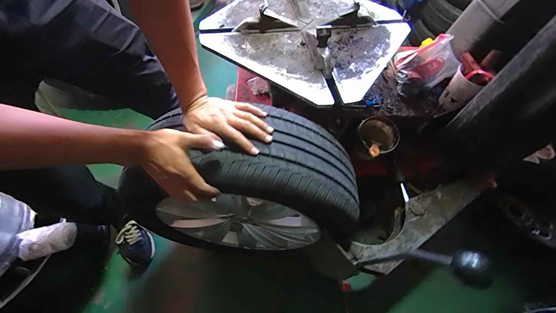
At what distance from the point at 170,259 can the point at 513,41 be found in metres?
1.372

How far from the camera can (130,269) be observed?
913mm

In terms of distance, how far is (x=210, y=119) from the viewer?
455mm

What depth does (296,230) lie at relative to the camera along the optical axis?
26.10 inches

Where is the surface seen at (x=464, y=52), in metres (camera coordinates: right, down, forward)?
(0.561, -0.314, 0.729)

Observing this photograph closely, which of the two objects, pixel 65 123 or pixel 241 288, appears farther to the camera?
pixel 241 288

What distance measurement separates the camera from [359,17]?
739 millimetres

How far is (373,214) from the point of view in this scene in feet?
3.408

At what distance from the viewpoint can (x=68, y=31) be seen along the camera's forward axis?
0.476 metres

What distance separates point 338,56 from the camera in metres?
0.668

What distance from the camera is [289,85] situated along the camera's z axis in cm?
60.2

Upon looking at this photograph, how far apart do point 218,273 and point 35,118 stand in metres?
0.766

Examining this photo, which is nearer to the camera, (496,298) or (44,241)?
(44,241)

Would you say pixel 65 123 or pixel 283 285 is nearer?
pixel 65 123

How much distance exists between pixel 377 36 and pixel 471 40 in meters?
0.289

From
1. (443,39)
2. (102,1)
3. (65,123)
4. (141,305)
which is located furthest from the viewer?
(141,305)

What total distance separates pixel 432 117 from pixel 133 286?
1.205 metres

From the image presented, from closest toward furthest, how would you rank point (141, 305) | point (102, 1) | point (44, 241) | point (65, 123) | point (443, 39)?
point (65, 123) → point (102, 1) → point (44, 241) → point (443, 39) → point (141, 305)

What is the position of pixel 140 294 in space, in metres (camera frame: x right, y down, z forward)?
(-0.501, 0.502, 0.879)

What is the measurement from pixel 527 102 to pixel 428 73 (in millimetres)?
301

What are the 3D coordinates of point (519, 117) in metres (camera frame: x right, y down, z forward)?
(0.590, -0.096, 0.591)

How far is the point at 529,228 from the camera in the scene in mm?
989

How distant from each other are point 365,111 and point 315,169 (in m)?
0.417
